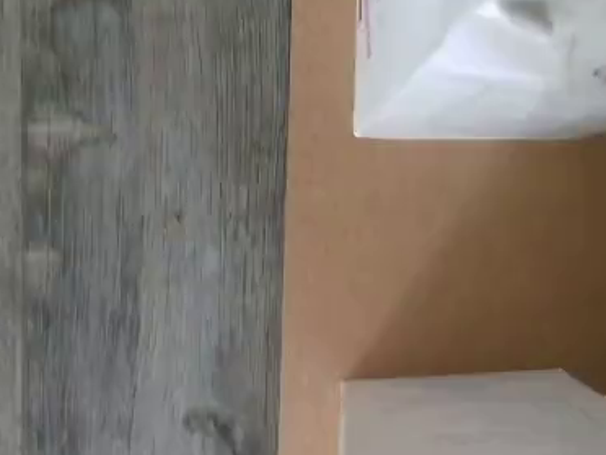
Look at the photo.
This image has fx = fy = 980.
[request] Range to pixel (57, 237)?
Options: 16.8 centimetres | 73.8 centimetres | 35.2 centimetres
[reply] 35.2 centimetres
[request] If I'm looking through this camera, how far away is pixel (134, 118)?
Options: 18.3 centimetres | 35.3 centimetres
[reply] 35.3 centimetres
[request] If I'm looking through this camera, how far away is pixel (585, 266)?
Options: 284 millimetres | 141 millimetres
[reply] 284 millimetres
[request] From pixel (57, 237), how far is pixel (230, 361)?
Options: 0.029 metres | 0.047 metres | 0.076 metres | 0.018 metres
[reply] 0.076 metres
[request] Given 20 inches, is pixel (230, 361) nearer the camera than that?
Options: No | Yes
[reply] Yes
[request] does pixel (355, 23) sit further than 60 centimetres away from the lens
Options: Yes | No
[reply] No
